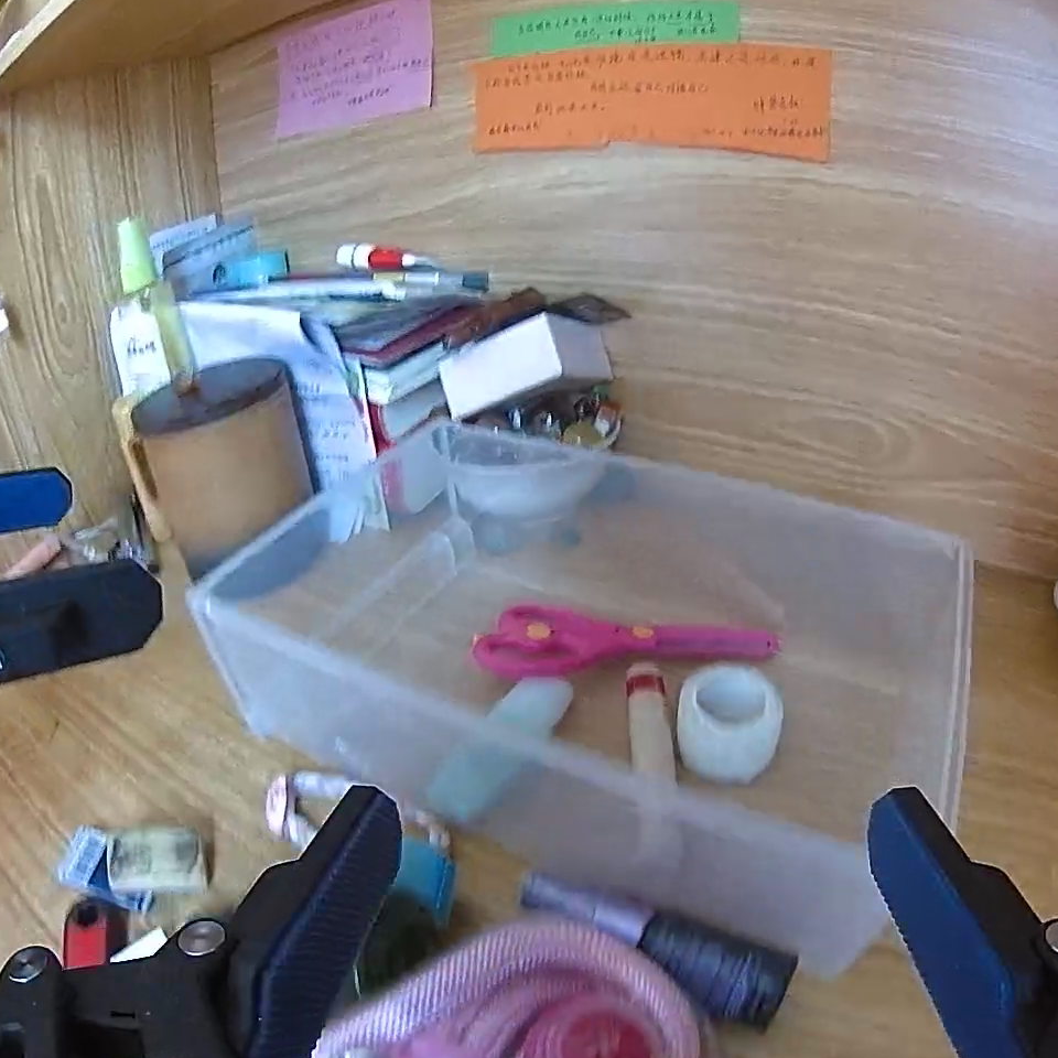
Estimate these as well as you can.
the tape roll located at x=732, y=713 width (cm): 3.8
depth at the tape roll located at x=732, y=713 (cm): 25.4
